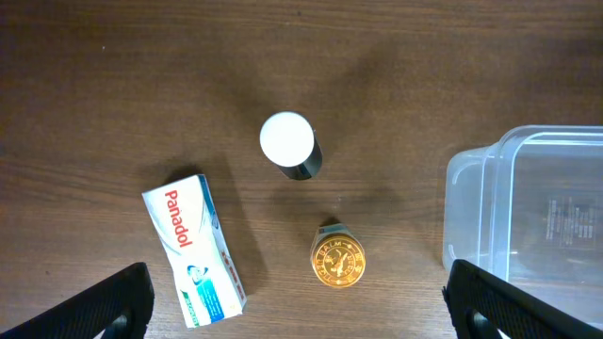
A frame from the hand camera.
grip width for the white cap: 3.0 centimetres
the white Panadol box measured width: 4.5 centimetres
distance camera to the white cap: 16.9 centimetres
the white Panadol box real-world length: 11.9 centimetres
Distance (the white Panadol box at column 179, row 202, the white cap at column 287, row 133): 13.4 centimetres
